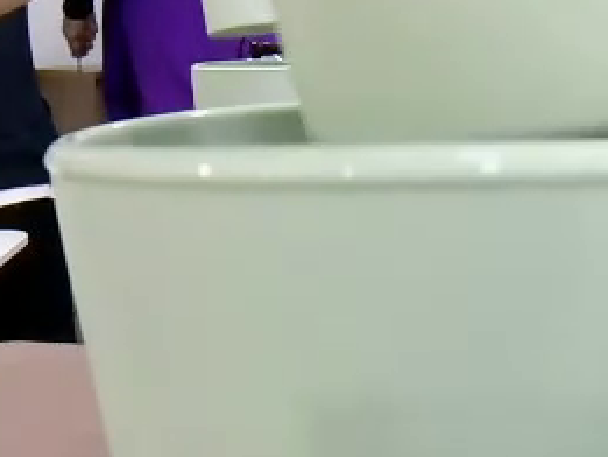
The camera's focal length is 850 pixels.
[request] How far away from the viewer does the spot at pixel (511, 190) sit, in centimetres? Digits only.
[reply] 5
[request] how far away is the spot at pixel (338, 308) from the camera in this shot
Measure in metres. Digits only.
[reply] 0.06
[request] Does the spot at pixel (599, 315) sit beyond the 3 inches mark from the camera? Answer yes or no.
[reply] No.
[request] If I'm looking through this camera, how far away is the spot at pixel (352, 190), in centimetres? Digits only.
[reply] 5
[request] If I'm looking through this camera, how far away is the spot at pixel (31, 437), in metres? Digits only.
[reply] 0.78
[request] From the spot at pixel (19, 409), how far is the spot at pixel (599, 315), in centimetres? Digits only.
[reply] 86
